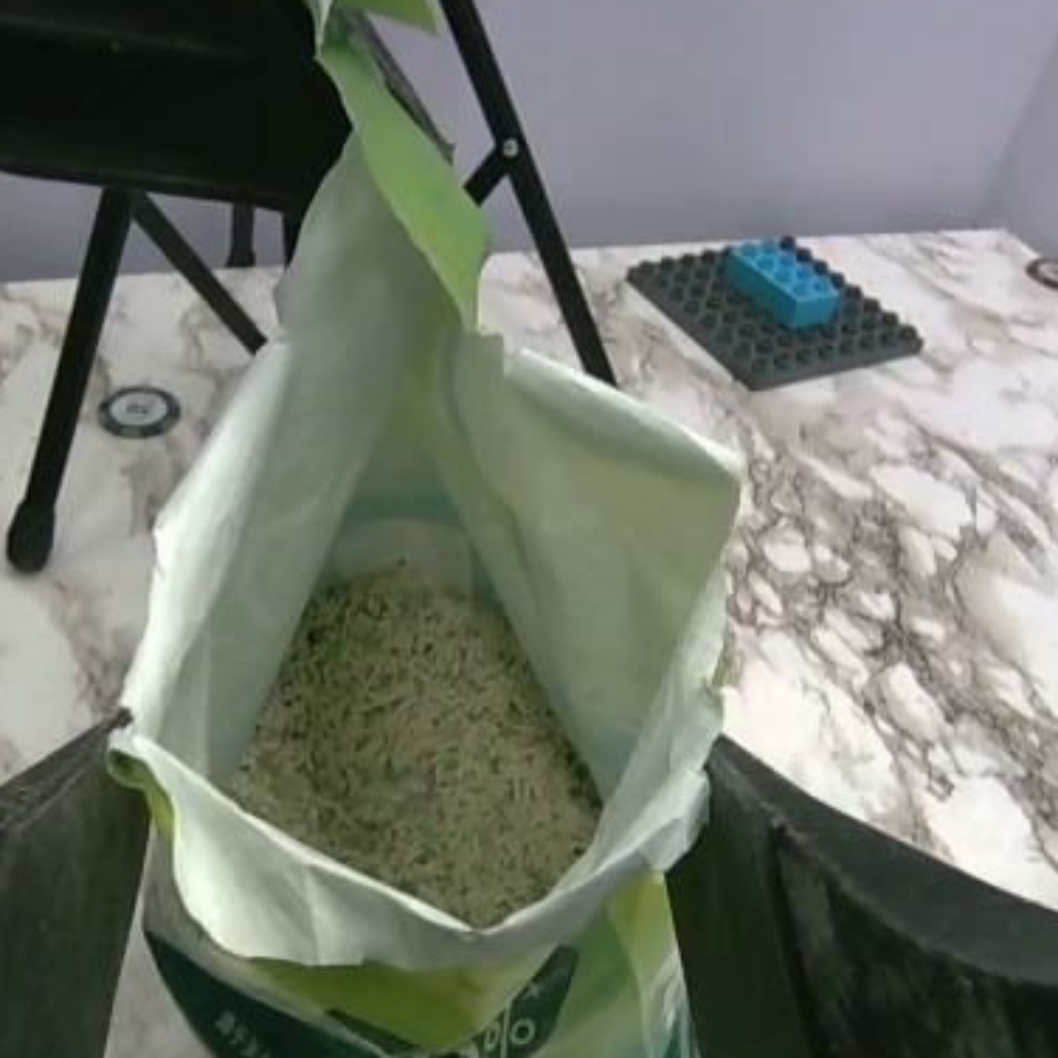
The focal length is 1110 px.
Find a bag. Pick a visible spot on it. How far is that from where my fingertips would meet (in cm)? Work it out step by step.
Where the fingertips would meet: pixel (398, 746), depth ≈ 14.9 cm
Bag: pixel (578, 510), depth ≈ 16.4 cm
Forward = object depth − fingertip depth = 16.4 − 14.9 = 1.5 cm
Right of the fingertips ≈ 2.6 cm
Down from the fingertips ≈ -3.3 cm
Distance = √(forward² + right² + down²) = √(1.5² + 2.6² + (-3.3)²) = 4.5 cm
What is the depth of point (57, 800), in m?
0.116
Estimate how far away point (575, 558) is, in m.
0.168
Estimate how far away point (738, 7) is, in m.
0.661
